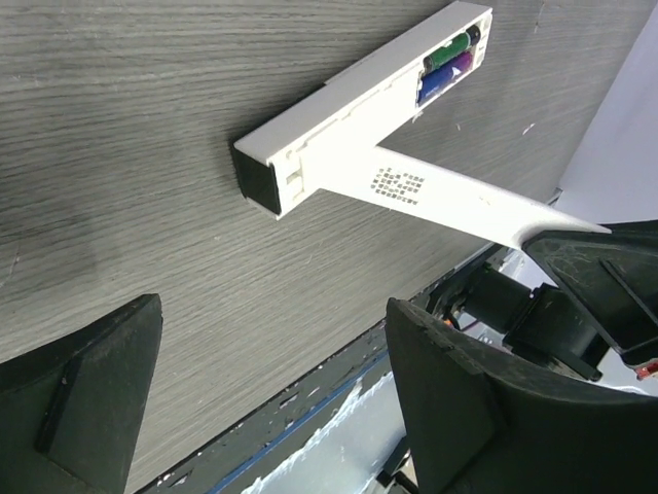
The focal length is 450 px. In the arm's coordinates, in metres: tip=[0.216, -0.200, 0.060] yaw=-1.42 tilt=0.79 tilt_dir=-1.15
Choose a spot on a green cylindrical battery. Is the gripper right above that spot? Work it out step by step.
Green cylindrical battery: at (444, 54)
Where the gripper would land: (185, 239)
Gap right in the image ≈ 0.131 m
Gap up in the image ≈ 0.051 m
Image right, in the arm's axes = (cos(yaw), sin(yaw)) = (cos(-1.42), sin(-1.42)) = (0.150, -0.989)
Image up, in the arm's axes = (-sin(yaw), cos(yaw)) = (0.989, 0.150)
Move = gap right × image right + gap up × image up = 0.131 × (0.150, -0.989) + 0.051 × (0.989, 0.150) = (0.070, -0.122) m
Goal = tip + move = (0.216, -0.200) + (0.070, -0.122) = (0.286, -0.322) m
Distance to move = √(0.070² + (-0.122)²) = 0.141 m
Lined up (within 0.02 m)? 0.141 ≥ 0.02, so no
